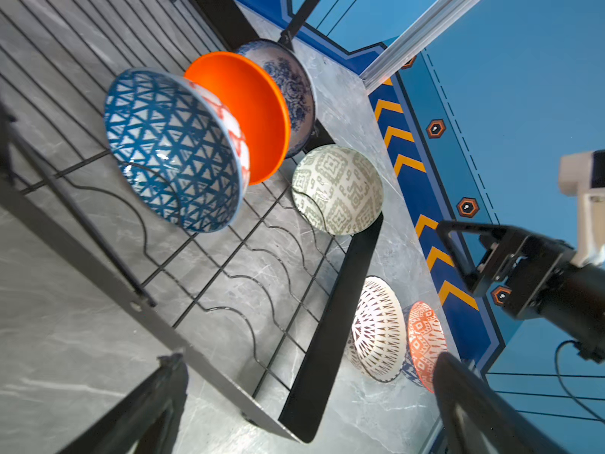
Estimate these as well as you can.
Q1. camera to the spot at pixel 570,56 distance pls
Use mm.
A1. Close to 443 millimetres.

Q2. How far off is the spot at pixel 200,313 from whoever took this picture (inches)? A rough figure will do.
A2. About 9 inches.

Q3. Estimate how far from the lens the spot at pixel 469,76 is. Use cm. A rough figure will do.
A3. Its depth is about 56 centimetres.

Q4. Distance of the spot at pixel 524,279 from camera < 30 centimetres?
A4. yes

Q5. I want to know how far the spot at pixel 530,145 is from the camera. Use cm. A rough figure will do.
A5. Close to 49 centimetres.

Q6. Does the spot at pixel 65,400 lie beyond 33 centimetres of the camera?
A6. no

